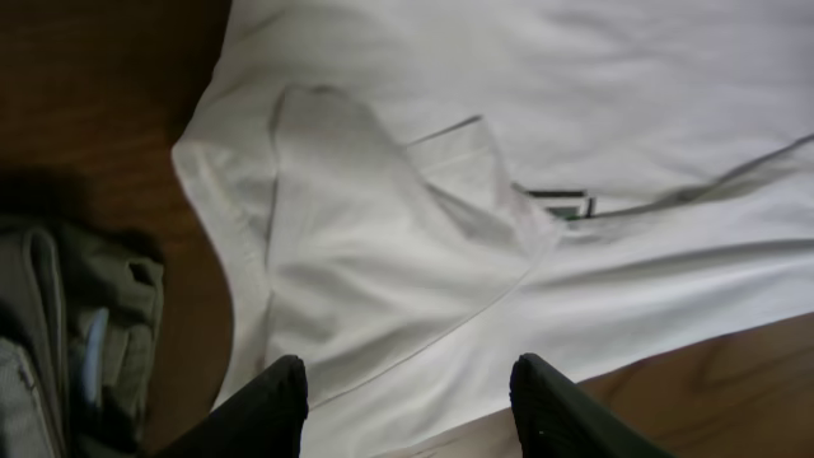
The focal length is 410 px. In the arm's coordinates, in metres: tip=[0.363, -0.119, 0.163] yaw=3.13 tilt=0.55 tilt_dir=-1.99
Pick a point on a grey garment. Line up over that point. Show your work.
Grey garment: pixel (18, 381)
Spot straight below the gripper: (345, 295)
Error right in the image: about -0.141 m
Error up in the image: about -0.030 m
Image right, in the arm's axes = (cos(yaw), sin(yaw)) = (cos(3.13), sin(3.13)) = (-1.000, 0.012)
Image up, in the arm's axes = (-sin(yaw), cos(yaw)) = (-0.012, -1.000)
Move = error right * image right + error up * image up = -0.141 * (-1.000, 0.012) + (-0.030) * (-0.012, -1.000) = (0.141, 0.028) m
Goal = tip + move = (0.363, -0.119) + (0.141, 0.028) = (0.504, -0.091) m
Length of the move = sqrt(0.141^2 + 0.028^2) = 0.144 m
Lined up to begin with (within 0.02 m)? 0.144 >= 0.02, so no
